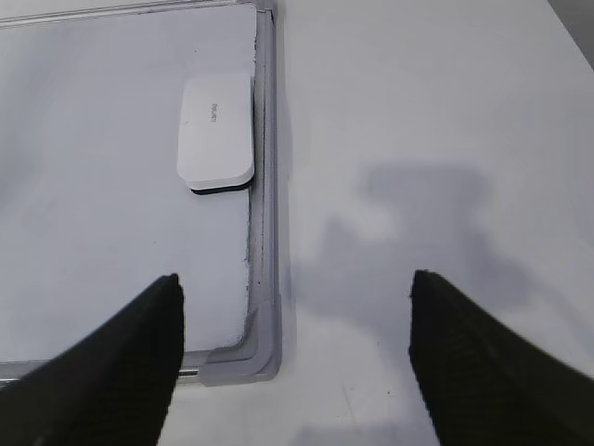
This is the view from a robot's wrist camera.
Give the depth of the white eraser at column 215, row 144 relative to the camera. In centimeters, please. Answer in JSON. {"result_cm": 37.0}
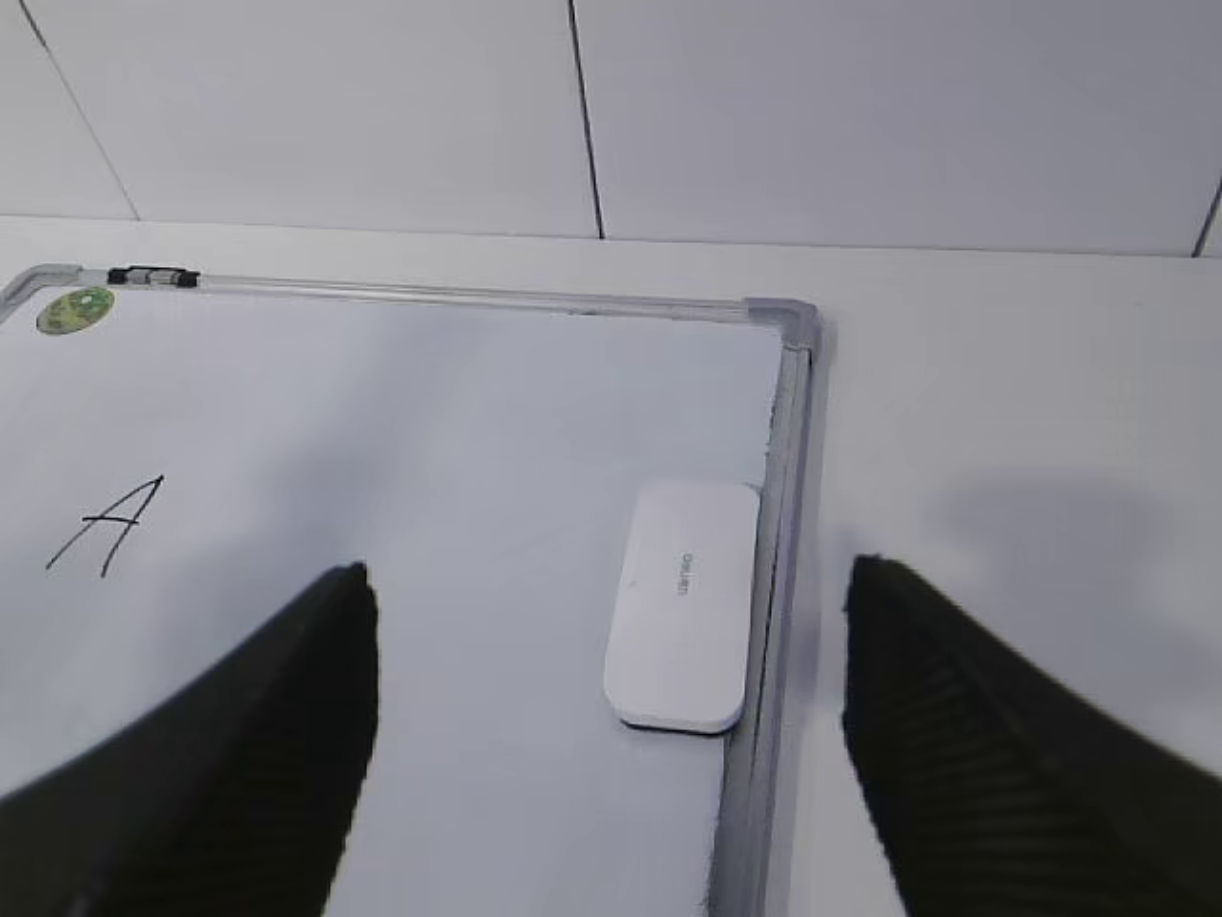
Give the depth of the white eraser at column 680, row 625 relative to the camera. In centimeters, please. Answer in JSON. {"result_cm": 41.2}
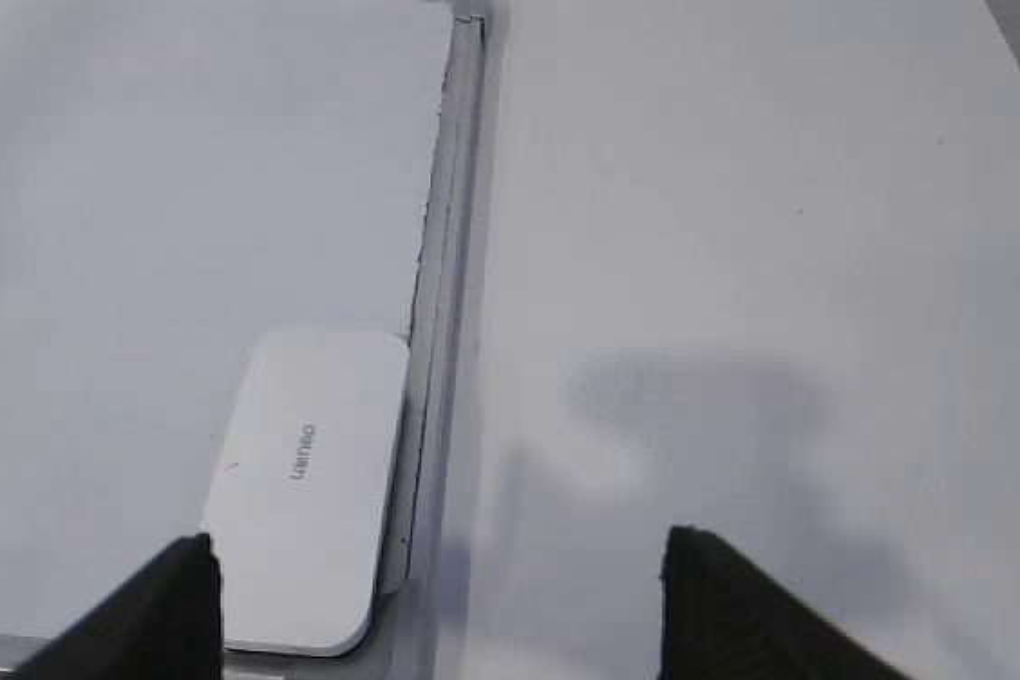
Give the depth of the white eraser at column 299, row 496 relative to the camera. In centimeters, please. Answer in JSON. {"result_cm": 30.1}
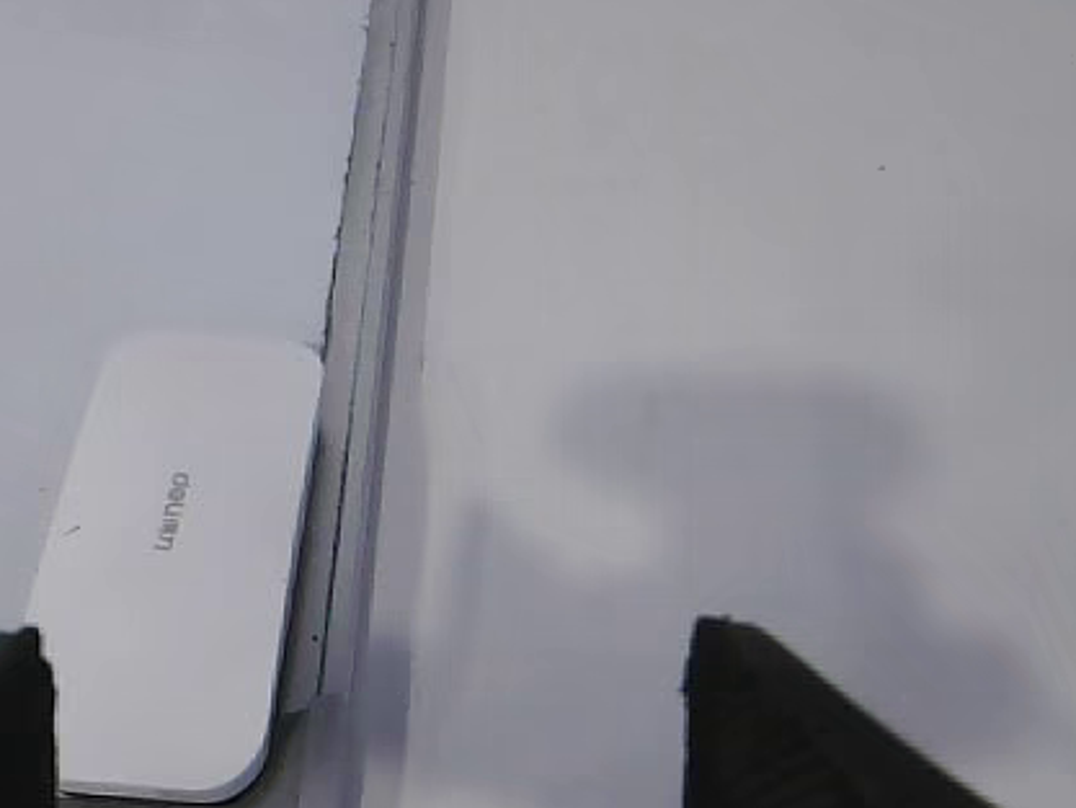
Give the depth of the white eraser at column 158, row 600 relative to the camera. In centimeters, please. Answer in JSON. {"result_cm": 29.7}
